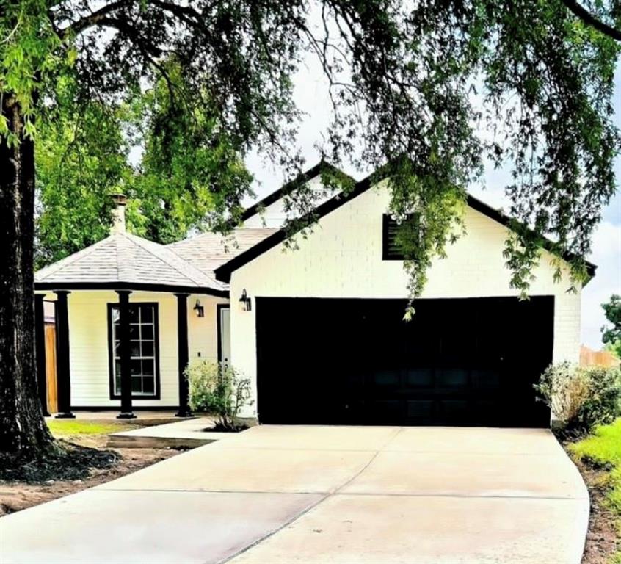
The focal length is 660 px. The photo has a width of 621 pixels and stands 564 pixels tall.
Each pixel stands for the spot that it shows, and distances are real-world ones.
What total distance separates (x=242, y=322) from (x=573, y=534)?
7564 millimetres

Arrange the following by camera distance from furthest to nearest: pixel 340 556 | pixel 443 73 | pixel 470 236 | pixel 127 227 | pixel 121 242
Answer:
pixel 127 227 > pixel 121 242 > pixel 470 236 > pixel 443 73 > pixel 340 556

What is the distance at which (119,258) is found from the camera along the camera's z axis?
44.8 ft

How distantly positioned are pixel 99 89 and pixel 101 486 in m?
6.23

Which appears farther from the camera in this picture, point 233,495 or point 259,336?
point 259,336

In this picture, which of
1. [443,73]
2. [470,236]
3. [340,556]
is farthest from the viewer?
[470,236]

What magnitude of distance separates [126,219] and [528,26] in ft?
58.3

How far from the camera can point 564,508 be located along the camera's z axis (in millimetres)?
5691

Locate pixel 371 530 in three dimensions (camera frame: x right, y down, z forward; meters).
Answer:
(0.47, 1.94, 5.11)

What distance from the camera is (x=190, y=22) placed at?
365 inches

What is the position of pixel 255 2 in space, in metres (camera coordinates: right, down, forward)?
(-0.66, -3.36, 7.88)

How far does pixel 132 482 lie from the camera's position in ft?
23.2

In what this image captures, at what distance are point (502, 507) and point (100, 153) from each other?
888 centimetres

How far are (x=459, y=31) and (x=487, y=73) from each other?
61 cm

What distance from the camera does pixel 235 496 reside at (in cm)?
632

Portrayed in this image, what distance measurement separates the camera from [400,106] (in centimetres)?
867

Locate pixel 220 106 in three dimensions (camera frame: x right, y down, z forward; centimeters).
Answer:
(-133, -261, 971)

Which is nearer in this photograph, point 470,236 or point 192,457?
point 192,457

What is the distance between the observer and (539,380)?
1101 cm

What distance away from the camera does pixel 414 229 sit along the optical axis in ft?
29.9

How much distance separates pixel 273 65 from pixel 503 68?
136 inches

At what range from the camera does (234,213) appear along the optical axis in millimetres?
10625
